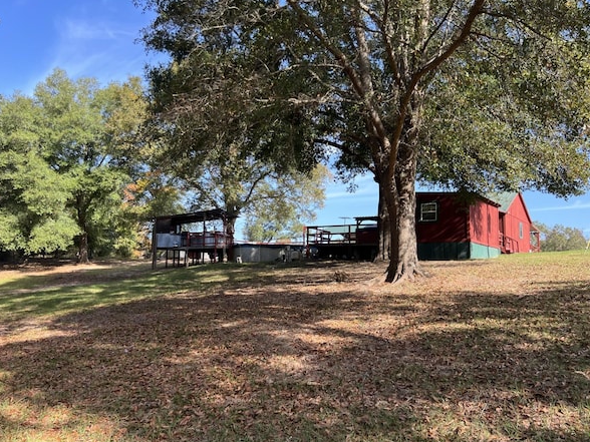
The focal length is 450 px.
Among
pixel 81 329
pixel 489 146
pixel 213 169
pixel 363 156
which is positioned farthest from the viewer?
pixel 213 169

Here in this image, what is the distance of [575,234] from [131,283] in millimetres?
71023

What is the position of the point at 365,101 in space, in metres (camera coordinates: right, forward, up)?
(1.54, 9.72, 2.60)

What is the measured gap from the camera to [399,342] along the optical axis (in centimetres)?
655

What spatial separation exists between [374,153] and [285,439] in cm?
968

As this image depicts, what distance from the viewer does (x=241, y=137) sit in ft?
42.2

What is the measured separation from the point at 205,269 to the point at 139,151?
32.7 feet

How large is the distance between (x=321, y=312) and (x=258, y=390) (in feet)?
12.3

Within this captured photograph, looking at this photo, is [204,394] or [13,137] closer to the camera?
[204,394]

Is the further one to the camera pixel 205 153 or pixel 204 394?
pixel 205 153

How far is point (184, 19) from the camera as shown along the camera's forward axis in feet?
32.2

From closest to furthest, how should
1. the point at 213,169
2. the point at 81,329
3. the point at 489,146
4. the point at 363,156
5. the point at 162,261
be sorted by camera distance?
the point at 81,329, the point at 489,146, the point at 363,156, the point at 213,169, the point at 162,261

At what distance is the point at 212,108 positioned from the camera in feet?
31.9

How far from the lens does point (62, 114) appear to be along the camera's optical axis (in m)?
31.5

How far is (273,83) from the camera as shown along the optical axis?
1010cm

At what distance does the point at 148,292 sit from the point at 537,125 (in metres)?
12.8

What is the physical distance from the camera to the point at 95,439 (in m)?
4.51

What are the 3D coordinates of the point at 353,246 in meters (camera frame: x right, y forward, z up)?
(3.04, 23.26, -1.30)

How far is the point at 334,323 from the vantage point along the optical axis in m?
7.96

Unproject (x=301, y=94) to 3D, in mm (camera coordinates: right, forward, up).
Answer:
(149, 10146, 2865)

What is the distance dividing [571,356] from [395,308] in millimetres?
3603

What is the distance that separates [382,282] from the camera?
38.3 ft

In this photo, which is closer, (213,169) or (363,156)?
(363,156)
